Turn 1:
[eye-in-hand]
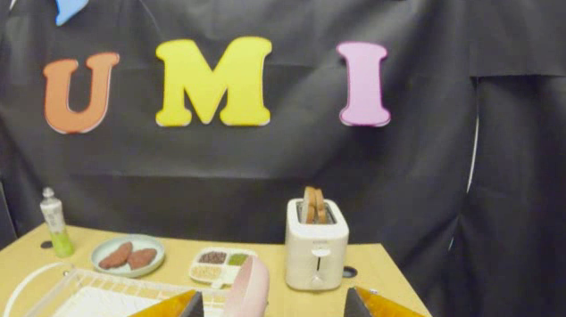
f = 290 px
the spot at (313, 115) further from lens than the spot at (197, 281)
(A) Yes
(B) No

A

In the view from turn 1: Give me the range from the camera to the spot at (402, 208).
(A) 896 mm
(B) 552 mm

A

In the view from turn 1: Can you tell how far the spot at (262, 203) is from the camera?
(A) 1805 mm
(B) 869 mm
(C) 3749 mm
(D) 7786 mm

B

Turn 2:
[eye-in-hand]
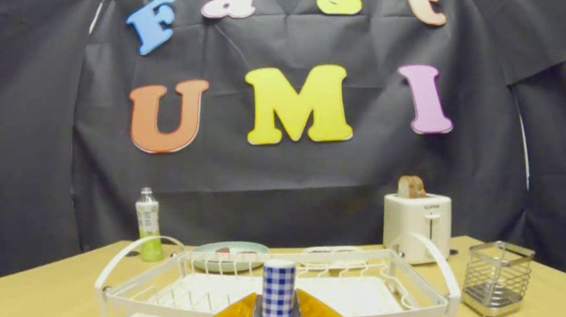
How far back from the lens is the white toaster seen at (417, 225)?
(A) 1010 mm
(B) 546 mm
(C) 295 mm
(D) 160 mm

B

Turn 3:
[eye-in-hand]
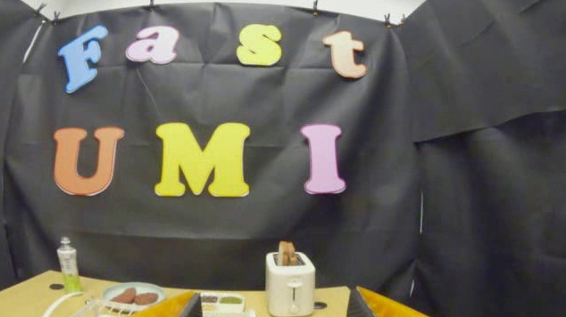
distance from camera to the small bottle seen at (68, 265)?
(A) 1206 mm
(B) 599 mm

B

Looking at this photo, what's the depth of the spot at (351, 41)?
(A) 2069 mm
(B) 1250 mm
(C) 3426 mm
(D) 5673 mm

B

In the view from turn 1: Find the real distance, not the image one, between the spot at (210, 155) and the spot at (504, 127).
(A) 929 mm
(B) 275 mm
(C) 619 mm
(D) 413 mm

A

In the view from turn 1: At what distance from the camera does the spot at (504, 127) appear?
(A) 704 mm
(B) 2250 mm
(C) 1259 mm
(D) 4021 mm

A

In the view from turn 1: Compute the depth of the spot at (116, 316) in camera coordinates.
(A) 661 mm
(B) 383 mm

B

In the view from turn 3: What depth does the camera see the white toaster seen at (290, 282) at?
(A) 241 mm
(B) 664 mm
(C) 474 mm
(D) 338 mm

B

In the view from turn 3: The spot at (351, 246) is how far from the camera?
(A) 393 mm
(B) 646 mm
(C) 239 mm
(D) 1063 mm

D

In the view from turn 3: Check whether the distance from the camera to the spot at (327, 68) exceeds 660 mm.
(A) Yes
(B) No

A

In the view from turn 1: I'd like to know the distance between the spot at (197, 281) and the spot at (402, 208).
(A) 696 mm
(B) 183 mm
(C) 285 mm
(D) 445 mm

A

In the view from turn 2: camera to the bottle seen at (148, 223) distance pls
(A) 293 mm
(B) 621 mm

B

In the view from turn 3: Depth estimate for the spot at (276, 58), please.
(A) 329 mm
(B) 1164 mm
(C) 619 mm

B

